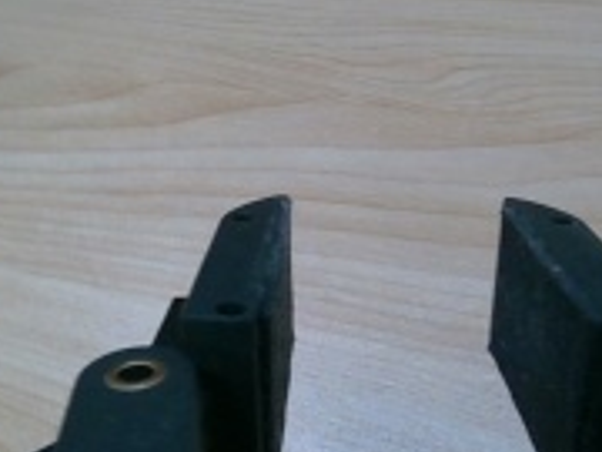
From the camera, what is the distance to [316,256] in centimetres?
18.8

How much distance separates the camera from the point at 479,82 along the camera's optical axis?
0.755ft

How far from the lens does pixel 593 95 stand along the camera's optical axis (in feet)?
0.72

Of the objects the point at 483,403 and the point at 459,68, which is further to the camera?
the point at 459,68

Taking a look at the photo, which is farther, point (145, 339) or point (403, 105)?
point (403, 105)

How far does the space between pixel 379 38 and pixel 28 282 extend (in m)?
0.14

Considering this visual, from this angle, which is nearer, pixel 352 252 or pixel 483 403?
pixel 483 403

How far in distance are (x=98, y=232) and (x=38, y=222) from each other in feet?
0.06

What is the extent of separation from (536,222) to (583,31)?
0.578 ft

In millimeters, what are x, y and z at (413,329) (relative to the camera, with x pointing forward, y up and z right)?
(169, -24, 26)

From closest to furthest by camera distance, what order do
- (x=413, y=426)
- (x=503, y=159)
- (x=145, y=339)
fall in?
(x=413, y=426) < (x=145, y=339) < (x=503, y=159)

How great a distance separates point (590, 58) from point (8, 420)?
0.20m

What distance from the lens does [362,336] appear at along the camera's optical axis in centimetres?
16.9

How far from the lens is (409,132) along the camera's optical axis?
217 mm

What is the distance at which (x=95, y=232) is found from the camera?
204 millimetres

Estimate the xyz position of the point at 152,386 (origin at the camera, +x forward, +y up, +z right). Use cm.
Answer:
(6.8, -1.5, -1.4)

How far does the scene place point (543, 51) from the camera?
23.8 cm

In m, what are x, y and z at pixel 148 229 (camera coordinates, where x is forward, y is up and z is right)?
(0.203, -0.001, -0.041)

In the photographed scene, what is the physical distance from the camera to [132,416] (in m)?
0.06

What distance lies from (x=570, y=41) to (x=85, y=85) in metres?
0.17

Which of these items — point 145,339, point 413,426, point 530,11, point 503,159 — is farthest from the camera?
point 530,11

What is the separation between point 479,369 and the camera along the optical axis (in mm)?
159

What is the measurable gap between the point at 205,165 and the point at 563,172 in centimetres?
10.3
